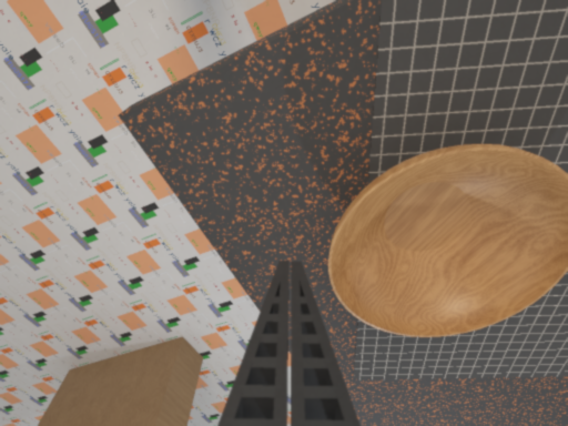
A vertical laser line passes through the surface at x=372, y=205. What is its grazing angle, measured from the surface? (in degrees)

Around 54 deg.

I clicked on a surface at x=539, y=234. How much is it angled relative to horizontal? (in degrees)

Around 49 deg.

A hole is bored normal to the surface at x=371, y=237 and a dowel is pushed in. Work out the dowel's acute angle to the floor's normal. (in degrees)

Around 33 deg.

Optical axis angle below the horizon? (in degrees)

Around 56 deg.

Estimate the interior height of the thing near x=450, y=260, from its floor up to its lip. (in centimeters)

Around 5.0 cm.

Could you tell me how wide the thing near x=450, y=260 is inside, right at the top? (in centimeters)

Around 16.1 cm.

